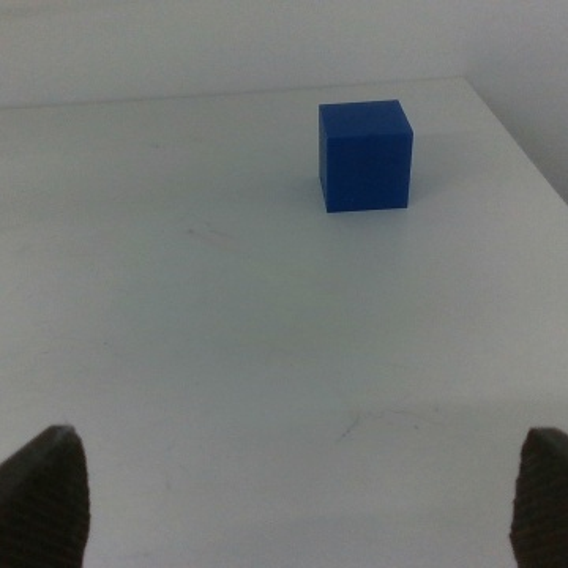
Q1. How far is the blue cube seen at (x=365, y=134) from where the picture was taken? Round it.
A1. 0.42 m.

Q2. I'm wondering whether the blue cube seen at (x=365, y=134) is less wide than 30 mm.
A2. No.

